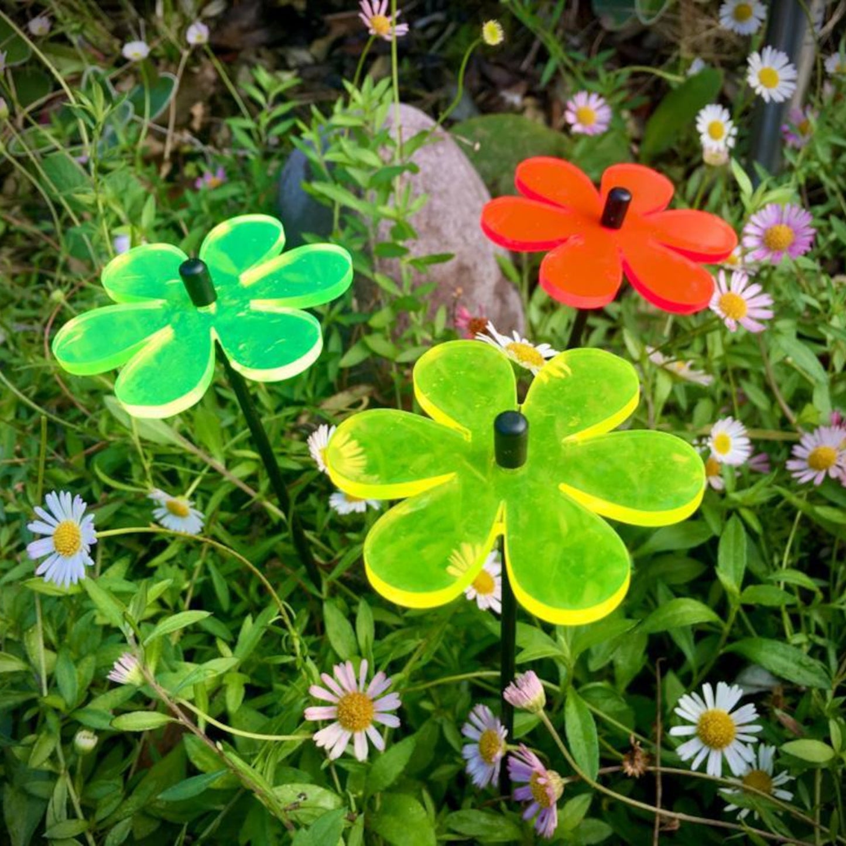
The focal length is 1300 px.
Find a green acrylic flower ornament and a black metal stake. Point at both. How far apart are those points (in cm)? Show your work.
Green acrylic flower ornament: at (519, 493), depth ~ 35.4 cm
Black metal stake: at (507, 458), depth ~ 34.0 cm
Difference across the image ~ 1.1 cm
Depth difference = 35.4 - 34.0 = 1.4 cm
Total distance = sqrt(difference across the image**2 + depth difference**2) = sqrt(1.1**2 + 1.4**2) = 1.8 cm
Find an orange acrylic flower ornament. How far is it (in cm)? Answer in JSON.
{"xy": [608, 235], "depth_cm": 43.8}
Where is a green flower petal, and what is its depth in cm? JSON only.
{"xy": [634, 475], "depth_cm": 35.8}
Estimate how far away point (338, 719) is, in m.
0.397
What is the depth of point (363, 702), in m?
0.398
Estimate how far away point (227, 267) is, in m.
0.418
